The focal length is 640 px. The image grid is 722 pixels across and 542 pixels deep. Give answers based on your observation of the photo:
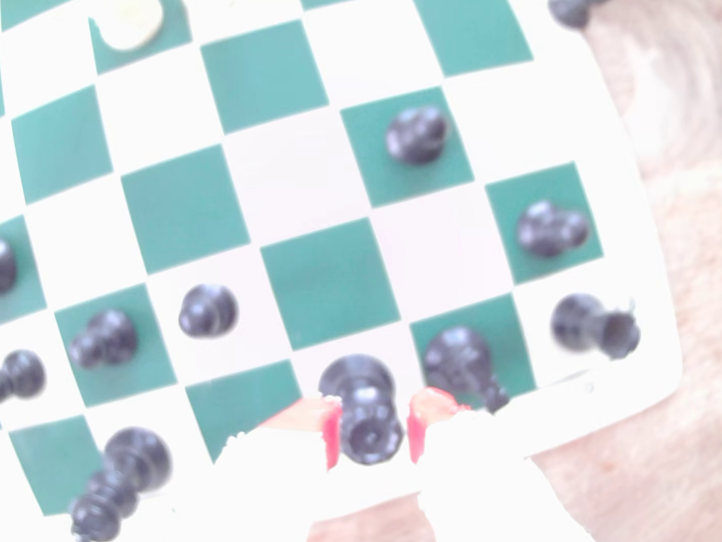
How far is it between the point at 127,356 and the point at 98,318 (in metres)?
0.01

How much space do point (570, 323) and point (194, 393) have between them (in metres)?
0.12

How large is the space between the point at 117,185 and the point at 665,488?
0.23m

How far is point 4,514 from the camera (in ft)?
0.61

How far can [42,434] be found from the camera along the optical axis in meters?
0.19

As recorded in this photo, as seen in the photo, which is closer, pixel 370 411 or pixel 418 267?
pixel 370 411

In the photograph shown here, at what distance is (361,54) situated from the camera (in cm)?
19.5

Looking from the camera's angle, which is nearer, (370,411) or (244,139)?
(370,411)

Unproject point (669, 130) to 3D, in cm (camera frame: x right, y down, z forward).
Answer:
(11.7, -5.4, 20.7)

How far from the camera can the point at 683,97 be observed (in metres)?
0.21

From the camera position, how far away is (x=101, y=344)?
0.542 feet

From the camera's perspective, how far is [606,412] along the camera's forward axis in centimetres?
20.5

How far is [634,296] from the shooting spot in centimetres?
20.5

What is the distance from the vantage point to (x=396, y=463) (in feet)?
0.65

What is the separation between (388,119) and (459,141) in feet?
0.08

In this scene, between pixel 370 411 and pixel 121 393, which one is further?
pixel 121 393

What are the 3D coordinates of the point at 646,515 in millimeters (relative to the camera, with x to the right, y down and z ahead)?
(114, 97, 210)

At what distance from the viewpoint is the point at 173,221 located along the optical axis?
0.19 metres

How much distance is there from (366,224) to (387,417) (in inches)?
2.68

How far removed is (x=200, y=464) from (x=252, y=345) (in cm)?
4.4

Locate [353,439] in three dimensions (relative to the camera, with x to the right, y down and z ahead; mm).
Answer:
(-2, 40, 149)
